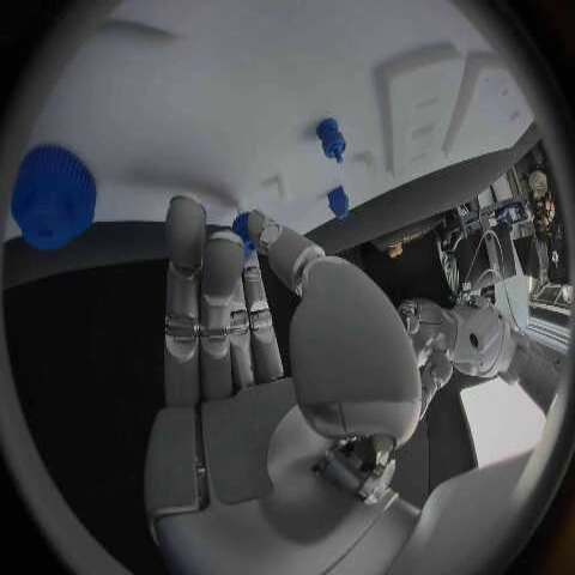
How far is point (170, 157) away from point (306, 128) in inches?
3.03

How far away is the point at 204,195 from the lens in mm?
105

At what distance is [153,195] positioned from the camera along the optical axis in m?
0.081

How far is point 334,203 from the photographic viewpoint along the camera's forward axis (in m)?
0.152

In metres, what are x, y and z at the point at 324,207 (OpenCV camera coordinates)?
(0.052, -0.081, 0.192)

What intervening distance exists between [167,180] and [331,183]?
0.449ft

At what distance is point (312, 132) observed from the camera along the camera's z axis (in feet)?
0.262

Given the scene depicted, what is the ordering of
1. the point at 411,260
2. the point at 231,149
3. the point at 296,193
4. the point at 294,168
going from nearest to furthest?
the point at 231,149, the point at 294,168, the point at 296,193, the point at 411,260

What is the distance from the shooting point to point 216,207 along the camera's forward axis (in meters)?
0.124

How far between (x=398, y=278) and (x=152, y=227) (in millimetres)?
3149

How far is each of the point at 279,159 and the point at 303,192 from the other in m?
0.053

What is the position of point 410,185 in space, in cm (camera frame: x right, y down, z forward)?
(19.5, -12.5, 18.3)

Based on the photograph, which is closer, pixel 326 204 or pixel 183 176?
pixel 183 176

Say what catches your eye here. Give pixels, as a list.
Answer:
- small blue plastic peg [242, 224]

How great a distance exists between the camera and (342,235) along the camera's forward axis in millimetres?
386

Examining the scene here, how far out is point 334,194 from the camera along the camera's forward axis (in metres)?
0.151

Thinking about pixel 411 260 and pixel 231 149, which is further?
pixel 411 260

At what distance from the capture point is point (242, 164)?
0.091 metres
